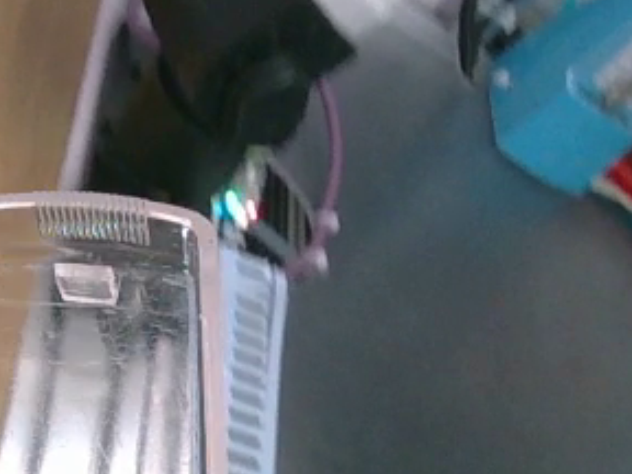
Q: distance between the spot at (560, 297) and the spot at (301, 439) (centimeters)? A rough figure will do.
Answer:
I get 29 cm.
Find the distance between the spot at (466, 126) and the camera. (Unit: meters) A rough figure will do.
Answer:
That's 0.68 m.
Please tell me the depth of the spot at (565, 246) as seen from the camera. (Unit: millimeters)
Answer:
677 mm from the camera.
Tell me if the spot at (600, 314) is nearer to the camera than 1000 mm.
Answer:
yes
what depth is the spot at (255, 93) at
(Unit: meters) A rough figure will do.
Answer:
Somewhere near 0.35 m.
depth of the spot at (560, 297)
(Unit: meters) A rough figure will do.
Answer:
The spot at (560, 297) sits about 0.63 m away.
